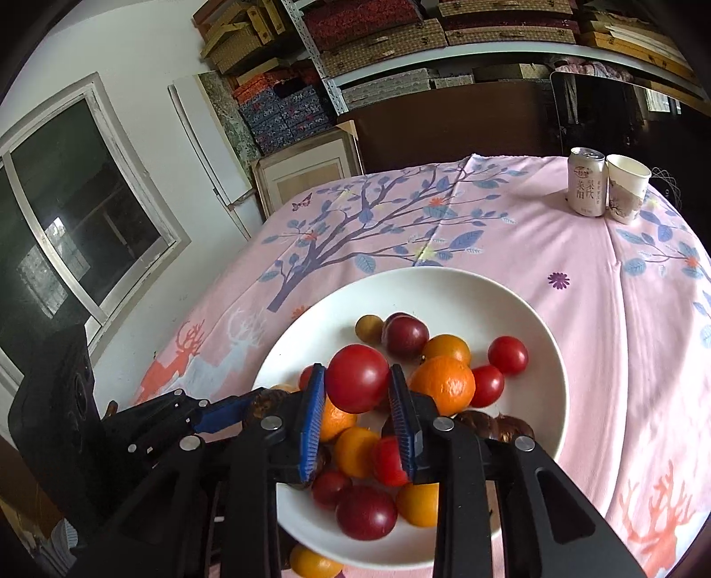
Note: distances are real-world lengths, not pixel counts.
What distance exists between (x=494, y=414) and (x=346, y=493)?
117 mm

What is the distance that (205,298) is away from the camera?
0.466m

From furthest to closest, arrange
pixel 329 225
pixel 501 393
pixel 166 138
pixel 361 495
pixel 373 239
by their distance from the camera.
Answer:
pixel 166 138 → pixel 329 225 → pixel 373 239 → pixel 501 393 → pixel 361 495

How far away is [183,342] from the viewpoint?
393 mm

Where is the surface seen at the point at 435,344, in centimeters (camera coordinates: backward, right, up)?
(-19.2, 5.6, -3.0)

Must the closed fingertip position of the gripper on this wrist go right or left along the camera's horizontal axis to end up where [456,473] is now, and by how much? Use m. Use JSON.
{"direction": "right", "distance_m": 0.024}

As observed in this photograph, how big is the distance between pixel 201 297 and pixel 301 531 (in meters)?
0.468

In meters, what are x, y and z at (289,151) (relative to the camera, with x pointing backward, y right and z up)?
(-1.214, -0.347, 0.774)

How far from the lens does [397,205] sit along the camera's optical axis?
0.465 m

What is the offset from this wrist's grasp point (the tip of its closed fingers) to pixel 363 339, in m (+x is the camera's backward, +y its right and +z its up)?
(-0.123, 0.004, 0.003)

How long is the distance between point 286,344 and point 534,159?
570mm

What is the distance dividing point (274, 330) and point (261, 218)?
1403 mm

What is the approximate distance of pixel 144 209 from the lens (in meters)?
0.989

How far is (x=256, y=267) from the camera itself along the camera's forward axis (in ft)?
1.567

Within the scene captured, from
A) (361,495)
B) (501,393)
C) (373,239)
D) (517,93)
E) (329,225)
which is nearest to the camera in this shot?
(361,495)

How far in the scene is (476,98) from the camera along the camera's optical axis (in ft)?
2.469

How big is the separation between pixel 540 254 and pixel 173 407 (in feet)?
1.262

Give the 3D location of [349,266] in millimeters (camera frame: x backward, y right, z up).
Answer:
(-371, -12, 49)

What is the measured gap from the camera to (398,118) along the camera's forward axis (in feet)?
3.108

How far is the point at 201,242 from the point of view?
1.219 meters

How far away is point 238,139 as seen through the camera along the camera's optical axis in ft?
4.170

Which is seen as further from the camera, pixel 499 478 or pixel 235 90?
pixel 235 90

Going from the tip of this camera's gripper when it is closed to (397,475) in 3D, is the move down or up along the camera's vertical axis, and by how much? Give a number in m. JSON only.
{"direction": "down", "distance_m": 0.063}

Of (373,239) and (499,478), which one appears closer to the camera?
(499,478)

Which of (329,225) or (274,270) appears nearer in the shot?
(274,270)

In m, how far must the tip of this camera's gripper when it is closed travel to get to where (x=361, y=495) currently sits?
0.080

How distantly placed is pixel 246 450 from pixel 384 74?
129.8 cm
